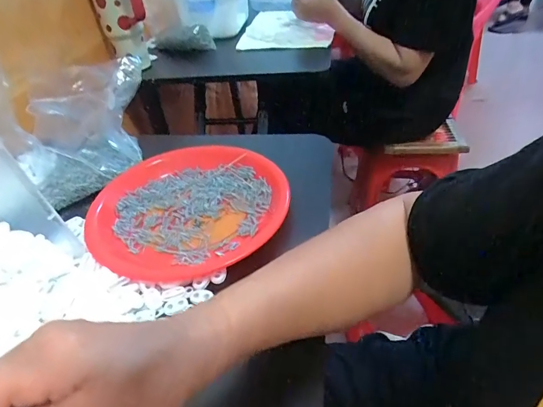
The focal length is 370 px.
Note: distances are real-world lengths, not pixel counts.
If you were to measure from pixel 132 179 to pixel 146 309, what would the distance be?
21.5 centimetres

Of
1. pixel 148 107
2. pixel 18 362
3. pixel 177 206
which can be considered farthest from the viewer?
pixel 148 107

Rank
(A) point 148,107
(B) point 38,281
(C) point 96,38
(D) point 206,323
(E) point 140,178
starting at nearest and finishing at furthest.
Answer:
(D) point 206,323
(B) point 38,281
(E) point 140,178
(C) point 96,38
(A) point 148,107

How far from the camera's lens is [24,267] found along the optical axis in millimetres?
350

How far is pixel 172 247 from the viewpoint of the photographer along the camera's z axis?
408mm

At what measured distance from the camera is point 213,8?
35.09 inches

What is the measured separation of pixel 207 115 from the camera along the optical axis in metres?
0.908

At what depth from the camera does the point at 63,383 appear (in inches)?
6.75

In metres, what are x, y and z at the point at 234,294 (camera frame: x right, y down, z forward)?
(-0.025, 0.062, 0.255)

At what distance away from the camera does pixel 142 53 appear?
833mm

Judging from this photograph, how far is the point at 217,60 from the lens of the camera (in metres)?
0.932

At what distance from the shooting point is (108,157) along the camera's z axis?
1.696ft

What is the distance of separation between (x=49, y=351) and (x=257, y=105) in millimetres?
800

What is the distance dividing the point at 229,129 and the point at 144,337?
79.7 cm

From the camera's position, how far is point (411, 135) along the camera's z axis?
1.183m

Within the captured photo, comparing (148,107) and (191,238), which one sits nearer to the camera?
(191,238)

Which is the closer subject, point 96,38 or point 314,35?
point 96,38

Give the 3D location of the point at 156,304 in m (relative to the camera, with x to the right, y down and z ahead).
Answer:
(-0.107, 0.094, 0.348)

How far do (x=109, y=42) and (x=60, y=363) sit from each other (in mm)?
804

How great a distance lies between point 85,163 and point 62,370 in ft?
1.269

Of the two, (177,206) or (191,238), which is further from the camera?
(177,206)

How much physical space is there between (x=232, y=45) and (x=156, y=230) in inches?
26.19

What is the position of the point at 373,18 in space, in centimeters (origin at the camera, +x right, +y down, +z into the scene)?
(28.2, -51.2, 103.5)
